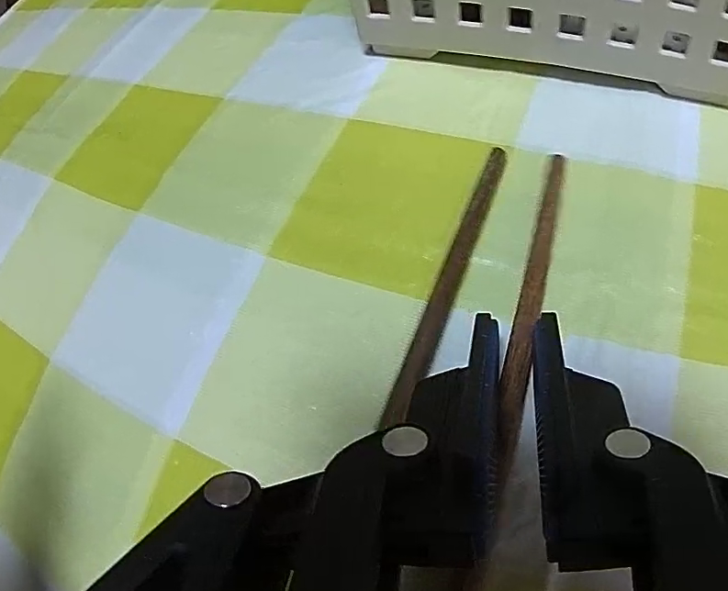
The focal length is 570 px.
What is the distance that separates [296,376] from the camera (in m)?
0.14

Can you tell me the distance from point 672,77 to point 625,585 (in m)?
0.15

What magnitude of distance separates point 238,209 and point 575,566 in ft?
0.46

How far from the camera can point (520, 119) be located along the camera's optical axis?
16.9cm

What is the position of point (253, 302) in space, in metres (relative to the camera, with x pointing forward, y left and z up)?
(0.156, 0.031, -0.003)

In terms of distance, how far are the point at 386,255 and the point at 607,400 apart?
0.08 meters

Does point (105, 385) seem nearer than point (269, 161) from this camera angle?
Yes

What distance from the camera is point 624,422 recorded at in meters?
0.09

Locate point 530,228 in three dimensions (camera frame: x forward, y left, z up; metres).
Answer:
(0.148, -0.045, 0.018)

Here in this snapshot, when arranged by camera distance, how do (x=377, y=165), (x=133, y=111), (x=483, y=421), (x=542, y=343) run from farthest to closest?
1. (x=133, y=111)
2. (x=377, y=165)
3. (x=542, y=343)
4. (x=483, y=421)

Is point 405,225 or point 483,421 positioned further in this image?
point 405,225

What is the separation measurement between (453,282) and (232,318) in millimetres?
61

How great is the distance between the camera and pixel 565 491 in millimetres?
76

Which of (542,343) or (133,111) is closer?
(542,343)

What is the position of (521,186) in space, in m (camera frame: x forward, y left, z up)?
(0.156, -0.045, 0.031)

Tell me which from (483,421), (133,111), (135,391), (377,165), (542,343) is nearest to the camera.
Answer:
(483,421)

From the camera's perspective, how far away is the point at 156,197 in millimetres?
187

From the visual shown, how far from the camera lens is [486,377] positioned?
102 millimetres

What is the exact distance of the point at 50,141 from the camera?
8.78 inches

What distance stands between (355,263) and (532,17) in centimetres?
9.6

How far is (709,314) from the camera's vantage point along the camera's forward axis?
0.12 meters

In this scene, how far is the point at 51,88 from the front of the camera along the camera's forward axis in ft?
0.82

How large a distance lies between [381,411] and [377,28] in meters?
0.13
